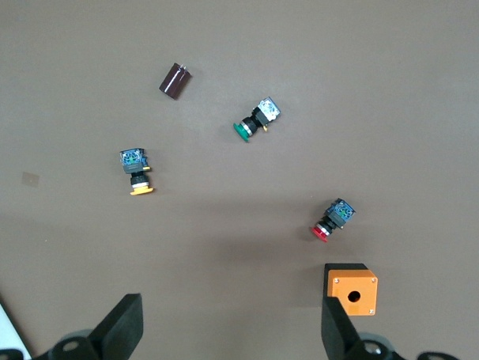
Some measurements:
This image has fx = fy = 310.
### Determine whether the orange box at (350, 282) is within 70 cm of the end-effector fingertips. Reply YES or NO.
YES

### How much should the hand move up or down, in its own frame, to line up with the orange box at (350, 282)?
13.7 cm down

